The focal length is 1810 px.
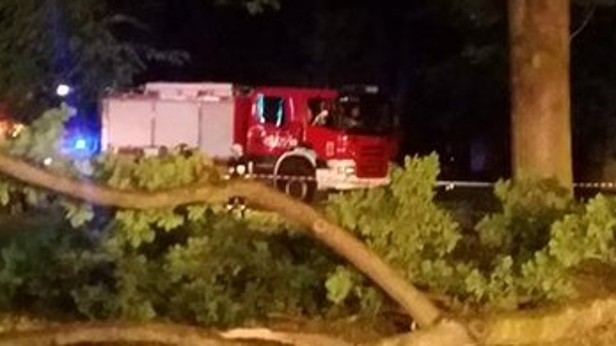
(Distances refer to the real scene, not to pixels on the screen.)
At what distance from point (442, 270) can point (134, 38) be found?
23.9 metres

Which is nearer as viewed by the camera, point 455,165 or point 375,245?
point 375,245

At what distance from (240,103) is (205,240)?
58.4 ft

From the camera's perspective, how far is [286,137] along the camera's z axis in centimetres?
3094

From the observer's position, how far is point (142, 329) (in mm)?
11156

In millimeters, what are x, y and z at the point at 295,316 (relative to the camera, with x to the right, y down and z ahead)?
(-87, 1020, 12896)

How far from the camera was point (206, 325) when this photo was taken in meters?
12.4

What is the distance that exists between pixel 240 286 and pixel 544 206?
2.84 metres

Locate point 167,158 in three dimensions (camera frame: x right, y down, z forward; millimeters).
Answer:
(-871, -89, 11299)

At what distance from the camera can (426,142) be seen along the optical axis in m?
38.6

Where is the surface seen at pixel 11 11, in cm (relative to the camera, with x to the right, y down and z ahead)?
(-485, -265, 2978)

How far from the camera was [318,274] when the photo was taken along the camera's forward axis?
13080mm

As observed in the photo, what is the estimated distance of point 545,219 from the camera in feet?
46.9

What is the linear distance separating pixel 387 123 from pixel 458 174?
19.5 ft

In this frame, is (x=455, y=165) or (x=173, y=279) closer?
(x=173, y=279)

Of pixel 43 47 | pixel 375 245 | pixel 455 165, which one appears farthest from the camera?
pixel 455 165

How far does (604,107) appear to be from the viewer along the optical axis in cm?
2946

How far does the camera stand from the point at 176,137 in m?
30.0

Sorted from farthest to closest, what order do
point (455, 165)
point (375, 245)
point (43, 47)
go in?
point (455, 165) → point (43, 47) → point (375, 245)

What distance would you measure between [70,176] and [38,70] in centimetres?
1932

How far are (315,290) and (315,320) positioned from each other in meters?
0.43

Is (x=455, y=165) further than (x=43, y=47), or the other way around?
(x=455, y=165)

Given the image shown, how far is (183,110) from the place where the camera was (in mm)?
30156
